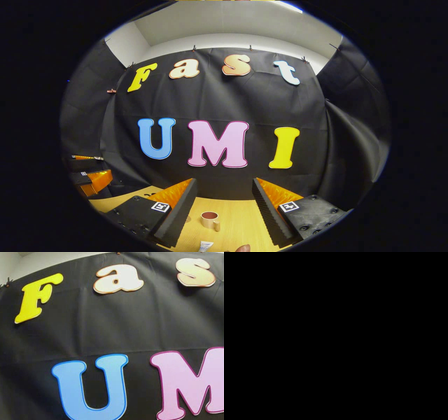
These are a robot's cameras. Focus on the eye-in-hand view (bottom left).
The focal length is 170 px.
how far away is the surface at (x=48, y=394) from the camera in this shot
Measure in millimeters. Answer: 654 millimeters
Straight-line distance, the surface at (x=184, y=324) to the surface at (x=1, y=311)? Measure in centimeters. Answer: 107.1 centimeters
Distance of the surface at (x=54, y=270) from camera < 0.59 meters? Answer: no
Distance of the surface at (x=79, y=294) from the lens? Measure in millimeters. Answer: 820 millimeters
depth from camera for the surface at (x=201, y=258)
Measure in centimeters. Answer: 80.4 centimeters
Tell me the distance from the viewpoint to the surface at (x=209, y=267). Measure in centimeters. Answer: 75.9 centimeters
